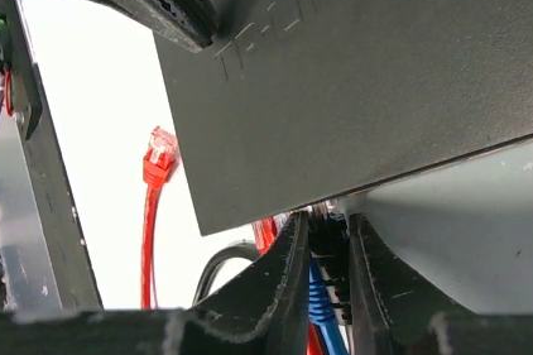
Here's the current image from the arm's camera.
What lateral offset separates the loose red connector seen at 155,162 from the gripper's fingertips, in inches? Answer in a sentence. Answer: The left/right displacement of the loose red connector seen at 155,162 relative to the tool tip is 3.5 in to the left.
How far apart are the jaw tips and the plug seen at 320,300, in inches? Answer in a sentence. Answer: Distance from the claw tips to the plug seen at 320,300 is estimated at 1.0 in.
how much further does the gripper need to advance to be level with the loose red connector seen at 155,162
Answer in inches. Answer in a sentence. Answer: The axial distance from the jaws to the loose red connector seen at 155,162 is 3.0 in.
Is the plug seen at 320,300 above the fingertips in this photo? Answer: No.
